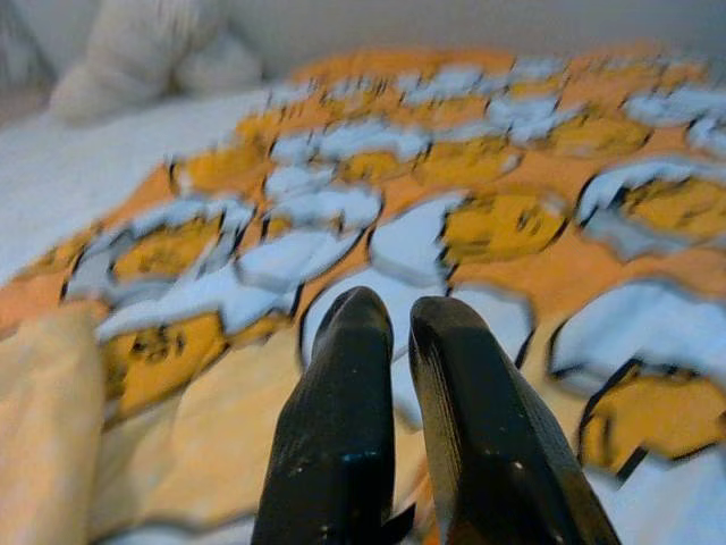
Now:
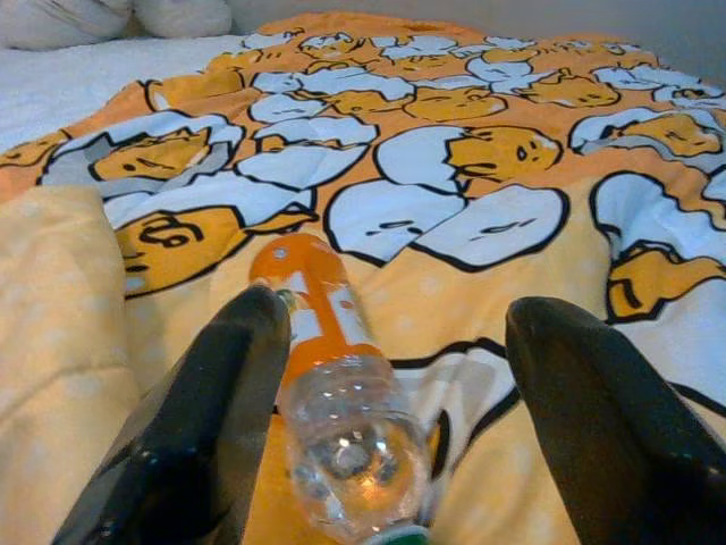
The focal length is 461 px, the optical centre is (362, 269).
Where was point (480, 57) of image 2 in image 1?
[502, 95]
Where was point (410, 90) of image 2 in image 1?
[422, 147]
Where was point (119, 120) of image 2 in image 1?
[143, 211]
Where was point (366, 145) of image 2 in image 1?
[365, 227]
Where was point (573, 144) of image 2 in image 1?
[580, 213]
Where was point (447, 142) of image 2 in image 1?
[445, 217]
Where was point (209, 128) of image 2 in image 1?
[222, 215]
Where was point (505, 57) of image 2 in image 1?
[529, 93]
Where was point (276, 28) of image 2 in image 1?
[303, 78]
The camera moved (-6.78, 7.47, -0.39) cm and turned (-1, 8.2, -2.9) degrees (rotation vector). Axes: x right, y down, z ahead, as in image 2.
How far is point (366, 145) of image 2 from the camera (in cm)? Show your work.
In image 1: (365, 227)
Lens distortion: small
With the camera's turn undone = (365, 227) rotated by (1, -8.2, 2.9) degrees = (301, 217)
Shift in y = 217 - 145 = 72 px
Pixels from centre = 217 - 269 = -52 px
Depth = (focal length × move down - pixels from centre × move ahead) / shift = (461 × 7.47 - (-52) × (-0.39)) / 72 = (3443.67 - 20.28) / 72 = 3423.39 / 72 = 47.5 cm
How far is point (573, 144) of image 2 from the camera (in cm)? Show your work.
In image 1: (580, 213)
Lens distortion: small
With the camera's turn undone = (580, 213) rotated by (1, -8.2, 2.9) degrees = (507, 217)
Shift in y = 217 - 144 = 73 px
Pixels from centre = 217 - 269 = -52 px
Depth = (focal length × move down - pixels from centre × move ahead) / shift = (461 × 7.47 - (-52) × (-0.39)) / 73 = (3443.67 - 20.28) / 73 = 3423.39 / 73 = 46.9 cm
